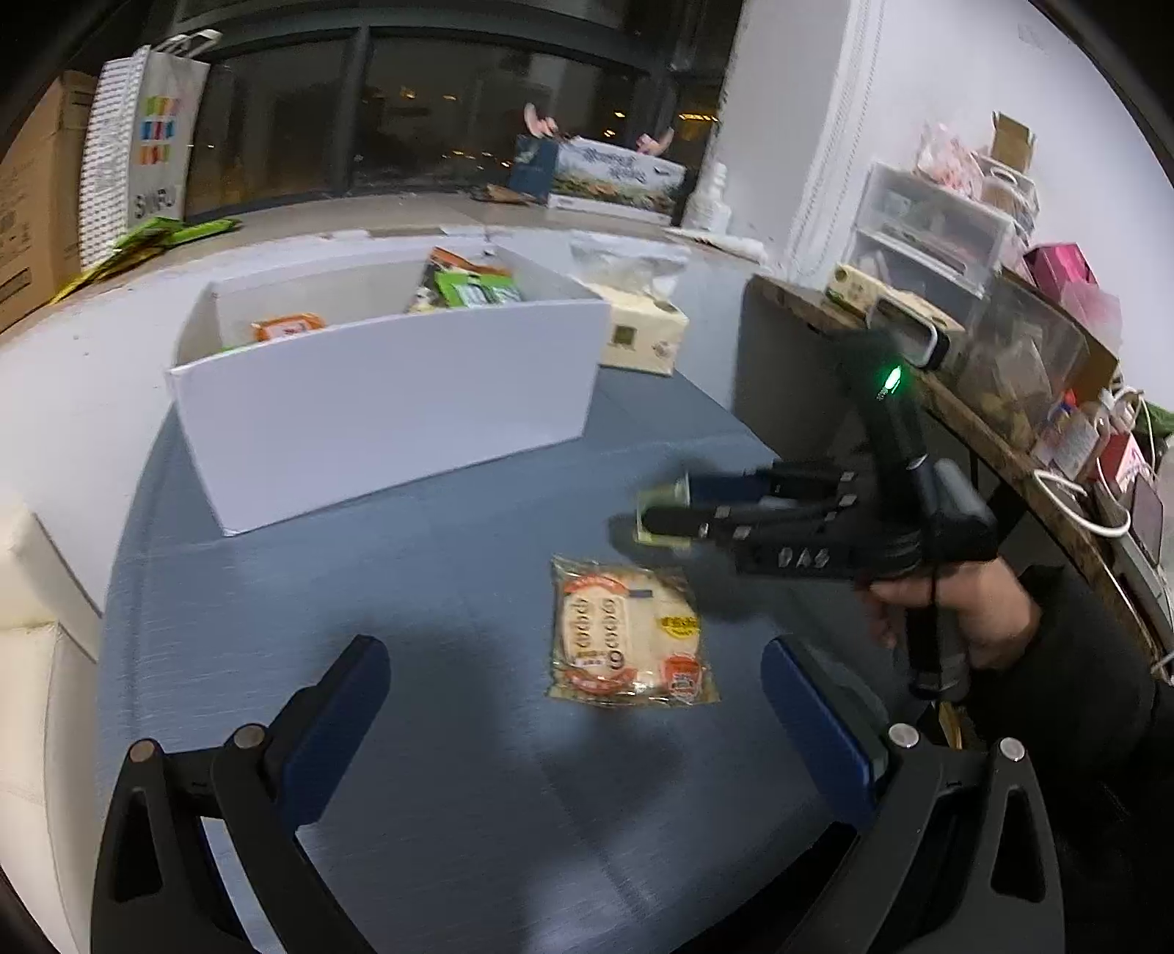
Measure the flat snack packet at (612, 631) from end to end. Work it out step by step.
Real size ≈ 7.8 cm
Endpoints: (553, 630), (701, 634)
Apparent size = √((701 − 553)² + (634 − 630)²) = 148 px
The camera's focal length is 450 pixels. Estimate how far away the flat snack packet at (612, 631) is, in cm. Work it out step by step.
Distance = focal length × real size / apparent size = 450 × 7.8 / 148 = 23.7 cm
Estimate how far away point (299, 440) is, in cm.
22.0
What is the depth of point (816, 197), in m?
0.589
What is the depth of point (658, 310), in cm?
44.6
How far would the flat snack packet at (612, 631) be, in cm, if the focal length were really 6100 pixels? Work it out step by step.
Distance = focal length × real size / apparent size = 6100 × 7.8 / 148 = 321.5 cm
